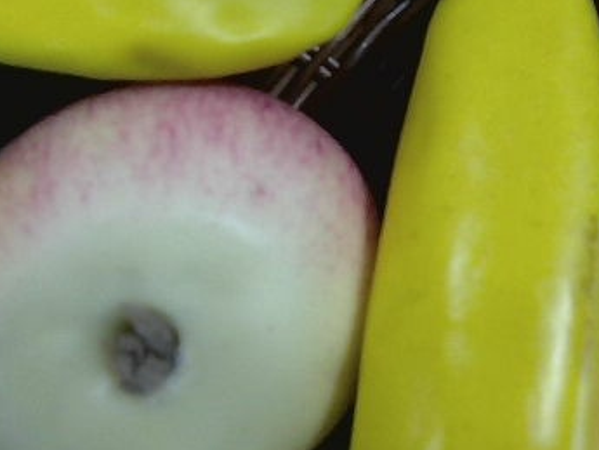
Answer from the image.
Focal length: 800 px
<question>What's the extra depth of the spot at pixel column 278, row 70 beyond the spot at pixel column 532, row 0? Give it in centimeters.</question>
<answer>It's 5.0 cm deeper.</answer>
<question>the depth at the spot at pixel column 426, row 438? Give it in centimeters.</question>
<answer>11.6 cm.</answer>
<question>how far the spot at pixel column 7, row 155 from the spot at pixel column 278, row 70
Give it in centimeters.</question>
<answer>Best guess: 6.9 cm.</answer>
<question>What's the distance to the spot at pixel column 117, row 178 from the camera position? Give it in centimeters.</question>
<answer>Maybe 12.3 cm.</answer>
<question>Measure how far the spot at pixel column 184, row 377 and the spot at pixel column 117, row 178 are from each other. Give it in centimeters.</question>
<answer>Roughly 3.2 cm in a straight line.</answer>
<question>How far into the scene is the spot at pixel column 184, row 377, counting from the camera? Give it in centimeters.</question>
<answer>Looks like 12.6 cm.</answer>
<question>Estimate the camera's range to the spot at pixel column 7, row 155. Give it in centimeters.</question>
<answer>13.4 cm.</answer>
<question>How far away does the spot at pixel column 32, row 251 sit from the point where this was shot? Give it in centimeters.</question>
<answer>Roughly 12.3 cm from the viewpoint.</answer>
